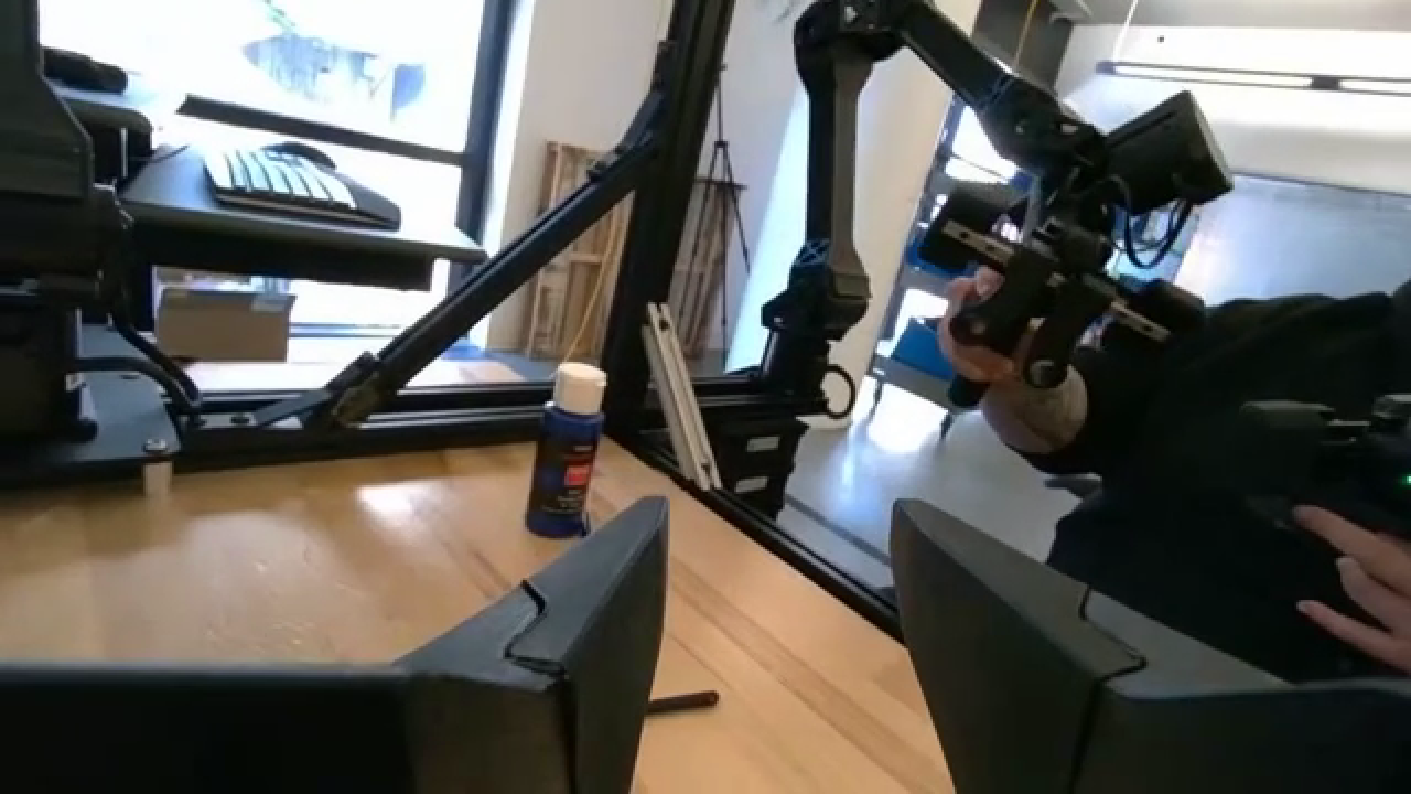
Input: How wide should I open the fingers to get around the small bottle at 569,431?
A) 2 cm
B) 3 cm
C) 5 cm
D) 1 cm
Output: B
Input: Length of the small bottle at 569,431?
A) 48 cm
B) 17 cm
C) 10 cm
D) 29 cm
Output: C
